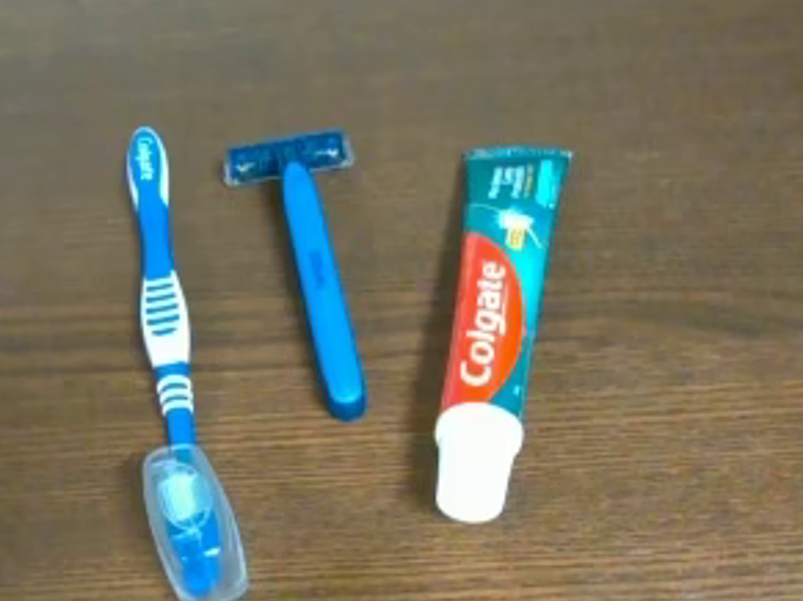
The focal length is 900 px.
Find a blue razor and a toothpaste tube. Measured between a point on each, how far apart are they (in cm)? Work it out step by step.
Blue razor: at (318, 150), depth ≈ 30.3 cm
Toothpaste tube: at (514, 175), depth ≈ 28.3 cm
Difference in the image plane ≈ 6.4 cm
Depth difference = 30.3 - 28.3 = 2.0 cm
Total distance = sqrt(difference in the image plane^2 + depth difference^2) = sqrt(6.4^2 + 2.0^2) = 6.7 cm
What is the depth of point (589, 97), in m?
0.322
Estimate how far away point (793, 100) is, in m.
0.314
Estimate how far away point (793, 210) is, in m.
0.282
